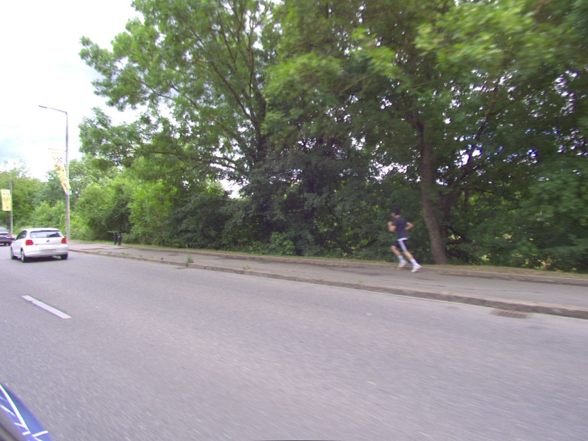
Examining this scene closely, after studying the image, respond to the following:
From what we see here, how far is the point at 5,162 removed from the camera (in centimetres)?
7398

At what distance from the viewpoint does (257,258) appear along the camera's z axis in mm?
14090

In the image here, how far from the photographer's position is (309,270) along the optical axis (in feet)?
33.1

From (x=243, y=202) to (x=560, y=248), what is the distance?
11410 millimetres

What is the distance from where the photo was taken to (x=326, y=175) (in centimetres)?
1598

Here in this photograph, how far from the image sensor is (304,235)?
57.4 feet

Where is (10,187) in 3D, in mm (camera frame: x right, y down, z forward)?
(-50311, -5623, 66118)

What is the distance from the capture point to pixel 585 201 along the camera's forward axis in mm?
8044

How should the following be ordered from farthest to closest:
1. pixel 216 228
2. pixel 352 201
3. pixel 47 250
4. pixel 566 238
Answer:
pixel 216 228, pixel 47 250, pixel 352 201, pixel 566 238

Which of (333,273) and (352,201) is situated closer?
(333,273)

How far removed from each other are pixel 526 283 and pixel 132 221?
74.0ft

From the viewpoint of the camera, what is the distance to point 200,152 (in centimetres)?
1851

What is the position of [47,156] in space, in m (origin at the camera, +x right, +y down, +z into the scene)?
(-20.92, -5.32, 31.53)

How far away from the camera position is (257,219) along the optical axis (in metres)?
18.0

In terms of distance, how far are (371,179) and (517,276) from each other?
731cm

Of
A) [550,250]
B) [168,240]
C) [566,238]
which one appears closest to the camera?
[550,250]

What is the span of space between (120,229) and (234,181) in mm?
15866

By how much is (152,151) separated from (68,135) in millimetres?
20083

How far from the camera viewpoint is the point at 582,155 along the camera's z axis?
8858mm

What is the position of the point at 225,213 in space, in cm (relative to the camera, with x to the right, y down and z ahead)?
(-361, -37, 1944)

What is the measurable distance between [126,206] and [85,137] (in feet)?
34.6

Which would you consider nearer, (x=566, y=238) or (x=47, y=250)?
(x=566, y=238)

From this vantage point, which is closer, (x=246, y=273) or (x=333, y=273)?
(x=333, y=273)
